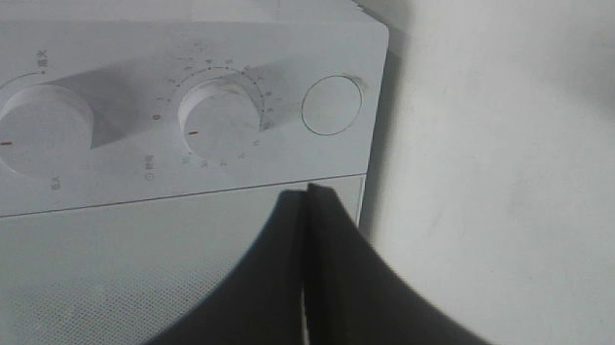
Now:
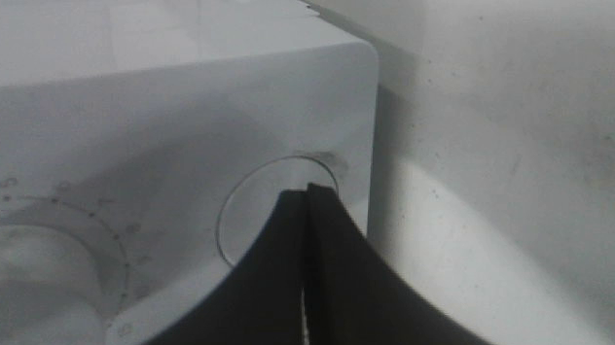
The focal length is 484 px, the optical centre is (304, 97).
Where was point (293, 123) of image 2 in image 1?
[343, 59]
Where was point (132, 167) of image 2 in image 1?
[273, 65]
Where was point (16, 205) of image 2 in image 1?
[228, 72]
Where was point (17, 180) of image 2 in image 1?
[231, 61]
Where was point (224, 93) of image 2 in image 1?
[315, 39]
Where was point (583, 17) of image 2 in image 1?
[470, 19]
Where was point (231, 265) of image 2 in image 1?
[305, 125]
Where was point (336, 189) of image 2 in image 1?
[361, 97]
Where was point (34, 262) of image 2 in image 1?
[239, 91]
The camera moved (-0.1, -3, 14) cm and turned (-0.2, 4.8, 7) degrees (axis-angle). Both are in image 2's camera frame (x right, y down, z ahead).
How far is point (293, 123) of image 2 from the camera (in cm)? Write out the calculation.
In image 1: (343, 59)
Lens distortion: small
Corrected for the turn = (343, 59) rotated by (0.2, -4.8, -7) degrees = (297, 55)
Parallax in y = 55 − 123 = -68 px
Pixels from centre = 55 − 97 = -42 px
Depth = (focal length × move down − pixels from centre × move ahead) ÷ parallax = (484 × (-3) − (-42) × 14) ÷ (-68) = (-1452 − (-588)) ÷ (-68) = -864 ÷ (-68) = 12.7 cm
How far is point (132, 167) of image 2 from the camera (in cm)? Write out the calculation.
In image 1: (273, 65)
Lens distortion: small
Corrected for the turn = (273, 65) rotated by (0.2, -4.8, -7) degrees = (228, 70)
Parallax in y = 70 − 167 = -97 px
Pixels from centre = 70 − 97 = -27 px
Depth = (focal length × move down − pixels from centre × move ahead) ÷ parallax = (484 × (-3) − (-27) × 14) ÷ (-97) = (-1452 − (-378)) ÷ (-97) = -1074 ÷ (-97) = 11.1 cm
